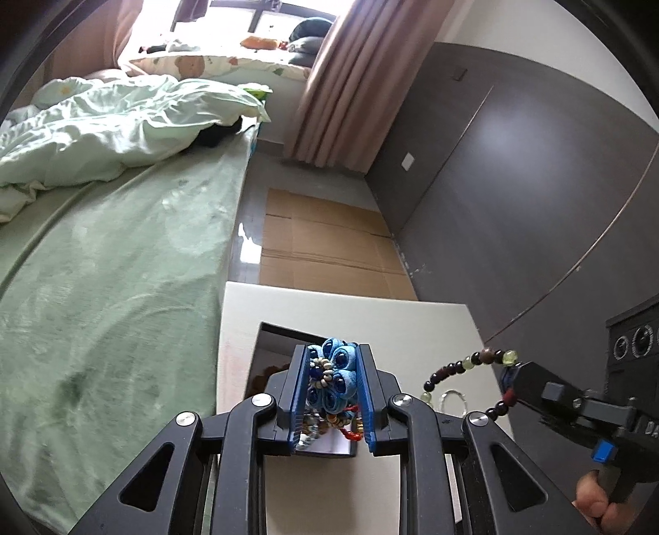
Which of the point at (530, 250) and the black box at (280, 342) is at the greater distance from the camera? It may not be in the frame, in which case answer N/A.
point at (530, 250)
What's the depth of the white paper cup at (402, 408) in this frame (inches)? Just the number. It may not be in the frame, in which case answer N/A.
N/A
